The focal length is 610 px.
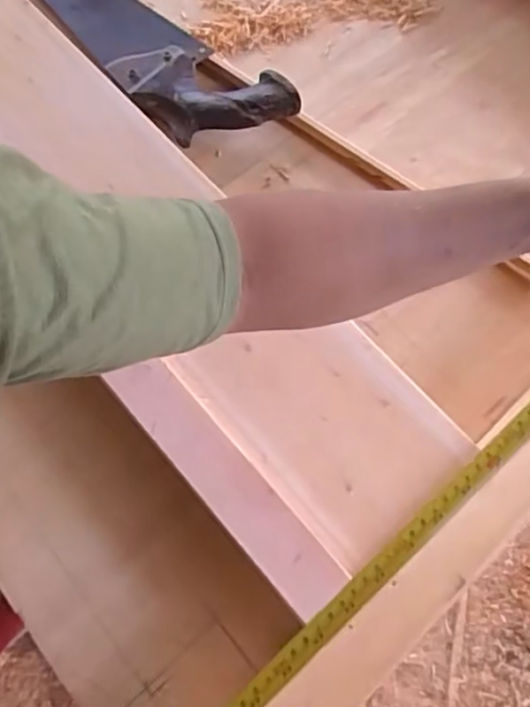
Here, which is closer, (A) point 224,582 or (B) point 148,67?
(A) point 224,582

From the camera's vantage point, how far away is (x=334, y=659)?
482 millimetres

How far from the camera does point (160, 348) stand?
34.3 cm

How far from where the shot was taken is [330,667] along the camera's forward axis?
0.482m

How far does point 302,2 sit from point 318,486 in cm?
58.3

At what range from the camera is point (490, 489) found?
1.647 ft

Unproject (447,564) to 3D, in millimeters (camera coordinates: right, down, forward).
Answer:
(137, 155, 497)

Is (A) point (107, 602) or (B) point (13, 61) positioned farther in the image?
(B) point (13, 61)

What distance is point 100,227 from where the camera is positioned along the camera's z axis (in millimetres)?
284

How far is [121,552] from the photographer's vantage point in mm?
567

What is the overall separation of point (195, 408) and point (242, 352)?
0.065 metres

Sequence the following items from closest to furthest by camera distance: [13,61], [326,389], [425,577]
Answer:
[425,577]
[326,389]
[13,61]

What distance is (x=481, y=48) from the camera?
73.1 cm

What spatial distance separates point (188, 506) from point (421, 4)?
661 millimetres

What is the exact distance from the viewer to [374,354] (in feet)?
1.815

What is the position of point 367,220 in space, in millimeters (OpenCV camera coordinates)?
(65, -87, 388)

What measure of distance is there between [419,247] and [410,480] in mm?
209

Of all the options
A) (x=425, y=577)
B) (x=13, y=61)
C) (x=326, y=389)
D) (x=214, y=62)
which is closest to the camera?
(x=425, y=577)

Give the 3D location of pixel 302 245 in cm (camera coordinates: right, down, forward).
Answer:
(2.3, -7.0, 38.2)

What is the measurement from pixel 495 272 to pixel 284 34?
0.379 m

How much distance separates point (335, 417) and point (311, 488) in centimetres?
6.3

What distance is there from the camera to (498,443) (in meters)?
0.416

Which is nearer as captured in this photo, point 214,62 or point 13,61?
point 13,61
